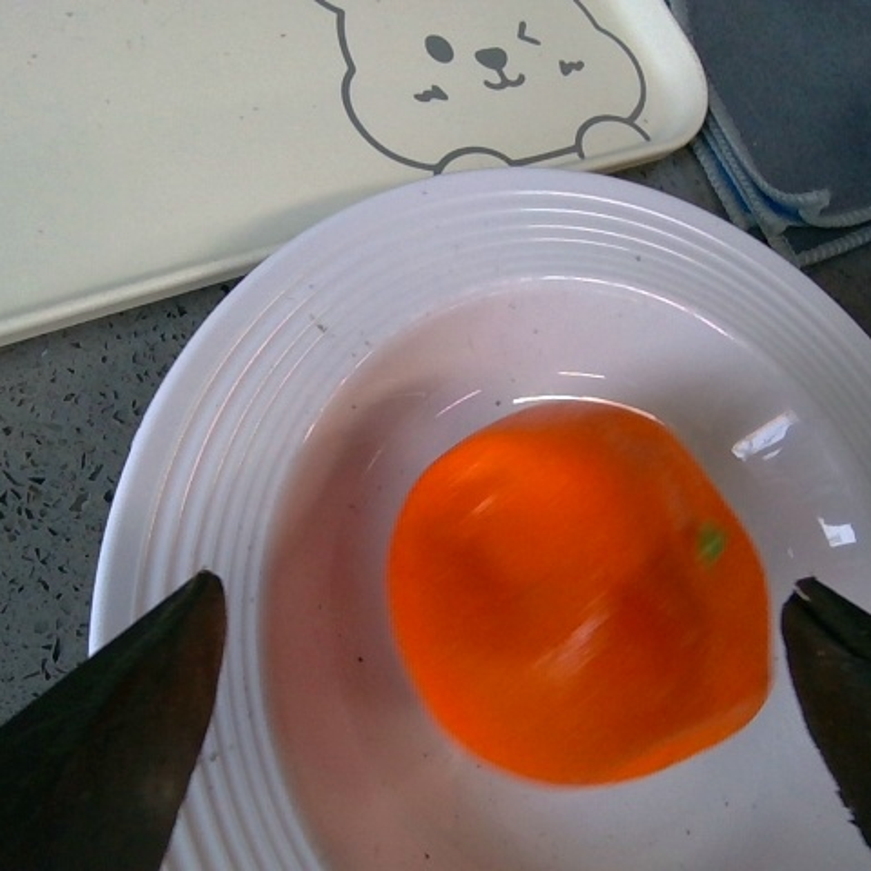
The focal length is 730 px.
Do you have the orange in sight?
yes

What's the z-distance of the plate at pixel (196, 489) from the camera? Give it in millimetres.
about 136 mm

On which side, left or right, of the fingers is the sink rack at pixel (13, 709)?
not in view

